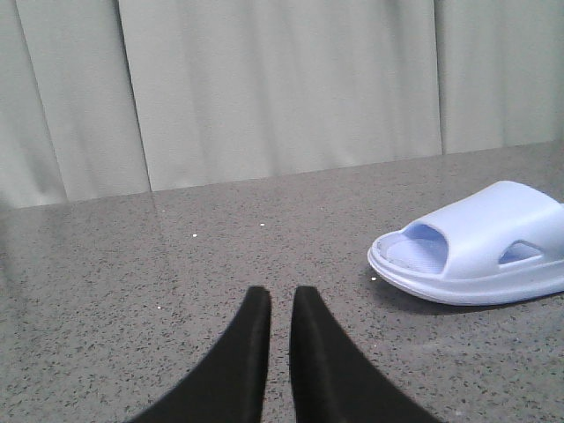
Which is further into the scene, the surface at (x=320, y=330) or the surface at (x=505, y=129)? The surface at (x=505, y=129) sits farther back.
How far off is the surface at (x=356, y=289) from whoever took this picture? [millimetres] About 325mm from the camera.
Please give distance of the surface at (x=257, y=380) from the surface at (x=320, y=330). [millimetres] About 21mm apart.
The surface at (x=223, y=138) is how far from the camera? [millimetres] 613mm from the camera.
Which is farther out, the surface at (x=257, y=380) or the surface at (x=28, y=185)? Probably the surface at (x=28, y=185).
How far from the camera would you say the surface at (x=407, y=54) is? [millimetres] 606mm or so.
